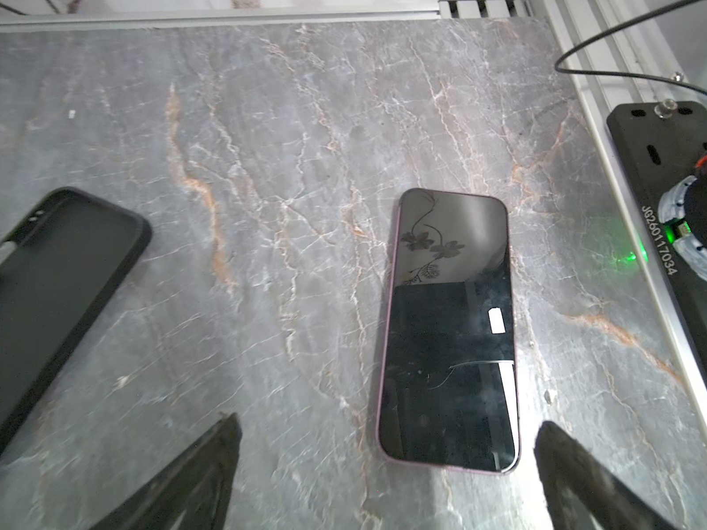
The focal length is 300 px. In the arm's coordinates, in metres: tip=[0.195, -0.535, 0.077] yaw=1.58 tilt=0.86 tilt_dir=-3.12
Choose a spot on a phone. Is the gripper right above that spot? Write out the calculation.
Phone: at (450, 330)
Going straight down, the gripper lands at: (387, 418)
Gap right in the picture ≈ 0.036 m
Gap up in the picture ≈ 0.042 m
Picture right, in the arm's axes = (cos(yaw), sin(yaw)) = (cos(1.58), sin(1.58)) = (-0.009, 1.000)
Picture up, in the arm's axes = (-sin(yaw), cos(yaw)) = (-1.000, -0.009)
Move = gap right × picture right + gap up × picture up = 0.036 × (-0.009, 1.000) + 0.042 × (-1.000, -0.009) = (-0.042, 0.036) m
Goal = tip + move = (0.195, -0.535) + (-0.042, 0.036) = (0.153, -0.499) m
Length of the move = √((-0.042)² + 0.036²) = 0.055 m
Lined up (within 0.02 m)? 0.055 ≥ 0.02, so no
